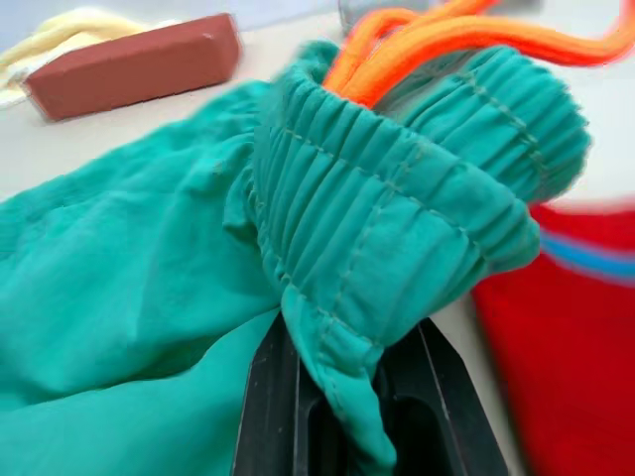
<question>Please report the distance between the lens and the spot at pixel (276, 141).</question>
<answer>The spot at pixel (276, 141) is at a depth of 7.0 centimetres.</answer>
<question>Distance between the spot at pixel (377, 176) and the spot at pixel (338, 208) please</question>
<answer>The 3D distance between the spot at pixel (377, 176) and the spot at pixel (338, 208) comes to 0.8 centimetres.</answer>
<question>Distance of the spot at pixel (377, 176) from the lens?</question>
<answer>From the lens, the spot at pixel (377, 176) is about 5.8 centimetres away.</answer>
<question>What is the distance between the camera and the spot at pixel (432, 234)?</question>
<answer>Along the camera's viewing axis, the spot at pixel (432, 234) is 5.6 centimetres out.</answer>
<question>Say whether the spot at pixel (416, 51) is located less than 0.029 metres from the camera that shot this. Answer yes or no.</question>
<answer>no</answer>
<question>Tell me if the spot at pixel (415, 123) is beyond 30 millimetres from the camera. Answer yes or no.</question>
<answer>yes</answer>
